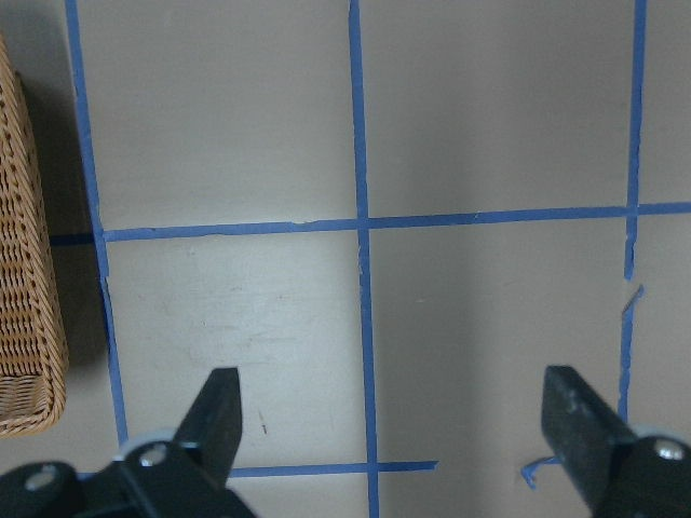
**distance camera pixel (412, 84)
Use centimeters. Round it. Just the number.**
43

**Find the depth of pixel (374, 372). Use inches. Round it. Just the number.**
18

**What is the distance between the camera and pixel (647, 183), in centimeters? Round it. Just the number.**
44

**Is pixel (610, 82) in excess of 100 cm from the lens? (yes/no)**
no

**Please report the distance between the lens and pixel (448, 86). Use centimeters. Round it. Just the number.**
43

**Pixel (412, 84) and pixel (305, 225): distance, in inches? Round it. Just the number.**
6

